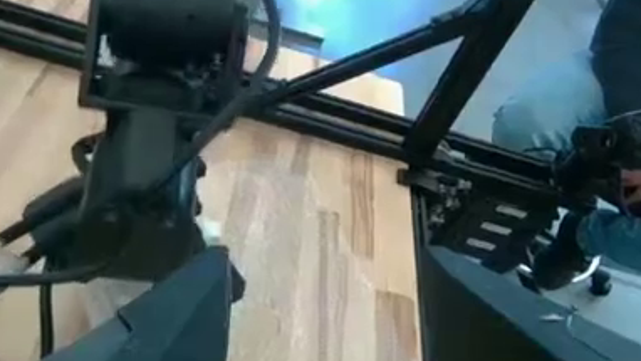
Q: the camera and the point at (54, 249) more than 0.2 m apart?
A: Yep.
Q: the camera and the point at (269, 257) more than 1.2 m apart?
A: Nope.
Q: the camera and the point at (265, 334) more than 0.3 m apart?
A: Yep.
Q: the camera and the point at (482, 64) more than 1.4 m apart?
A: Nope.
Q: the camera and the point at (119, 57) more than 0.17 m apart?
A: Yep.
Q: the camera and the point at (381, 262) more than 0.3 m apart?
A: Yep.
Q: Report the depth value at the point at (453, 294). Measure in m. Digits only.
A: 0.090
